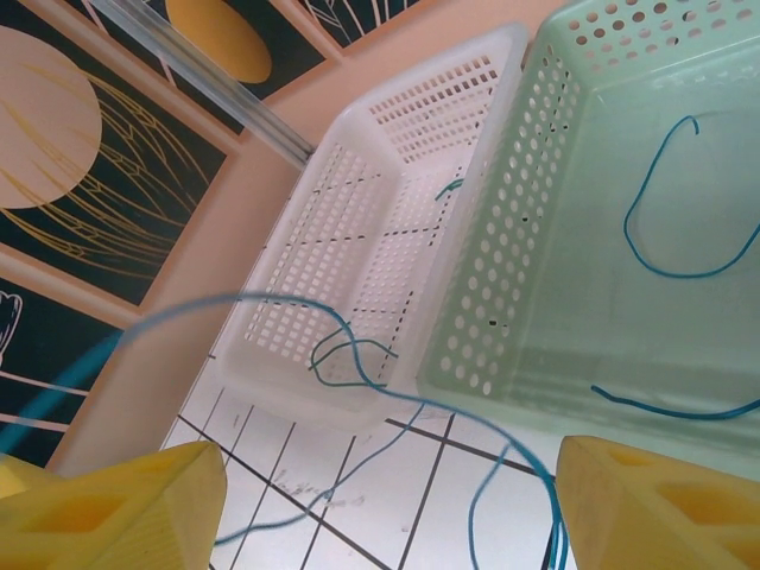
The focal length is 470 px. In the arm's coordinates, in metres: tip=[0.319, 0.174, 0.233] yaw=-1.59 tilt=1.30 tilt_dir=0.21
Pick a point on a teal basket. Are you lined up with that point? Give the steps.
Teal basket: at (550, 311)
Going straight down, the gripper lands: below the image
Offset right in the image: about -0.022 m
Offset up in the image: about 0.187 m
Image right, in the arm's axes = (cos(yaw), sin(yaw)) = (cos(-1.59), sin(-1.59)) = (-0.019, -1.000)
Image up, in the arm's axes = (-sin(yaw), cos(yaw)) = (1.000, -0.019)
Move = offset right * image right + offset up * image up = -0.022 * (-0.019, -1.000) + 0.187 * (1.000, -0.019) = (0.187, 0.018) m
New position = tip + move = (0.319, 0.174) + (0.187, 0.018) = (0.506, 0.192) m
Length of the move = sqrt(0.187^2 + 0.018^2) = 0.188 m
Lined up (within 0.02 m)? 0.188 >= 0.02, so no
